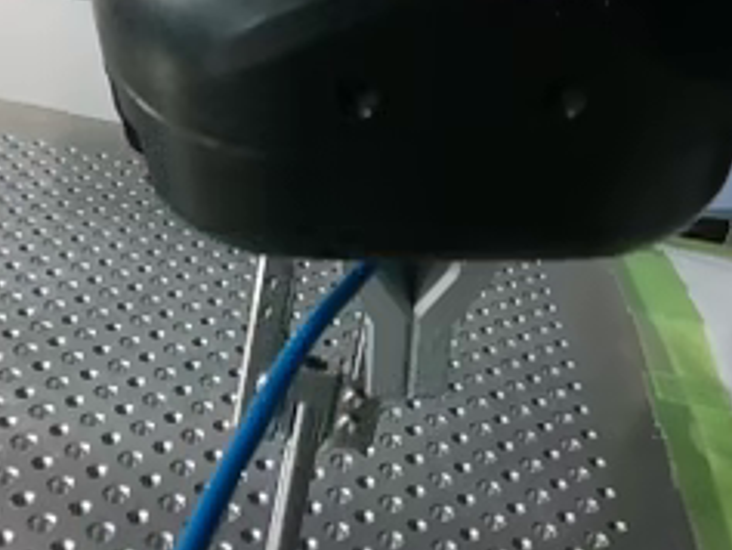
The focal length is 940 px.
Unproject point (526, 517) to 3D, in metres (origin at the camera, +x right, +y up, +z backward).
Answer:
(0.062, -0.094, -0.362)

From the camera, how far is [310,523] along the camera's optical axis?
1.102 feet

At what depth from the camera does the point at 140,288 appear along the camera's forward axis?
0.46 metres

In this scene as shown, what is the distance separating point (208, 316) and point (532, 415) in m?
0.16

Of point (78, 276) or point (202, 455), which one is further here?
point (78, 276)

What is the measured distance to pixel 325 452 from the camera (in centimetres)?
37.4

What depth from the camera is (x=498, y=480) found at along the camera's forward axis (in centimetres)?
38.0

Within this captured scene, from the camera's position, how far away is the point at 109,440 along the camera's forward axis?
1.182 ft

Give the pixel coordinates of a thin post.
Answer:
(279, 545)

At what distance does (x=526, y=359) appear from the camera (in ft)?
1.54

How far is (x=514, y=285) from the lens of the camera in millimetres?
547

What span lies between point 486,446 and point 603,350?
0.13 meters

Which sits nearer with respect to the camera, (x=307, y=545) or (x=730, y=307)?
(x=307, y=545)

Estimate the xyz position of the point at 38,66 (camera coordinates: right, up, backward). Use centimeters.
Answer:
(-38.2, 24.3, -110.3)

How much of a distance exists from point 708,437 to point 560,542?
125 millimetres

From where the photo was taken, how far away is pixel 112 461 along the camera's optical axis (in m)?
0.34

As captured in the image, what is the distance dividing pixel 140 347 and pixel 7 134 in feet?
0.85

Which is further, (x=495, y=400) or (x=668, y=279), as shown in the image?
(x=668, y=279)
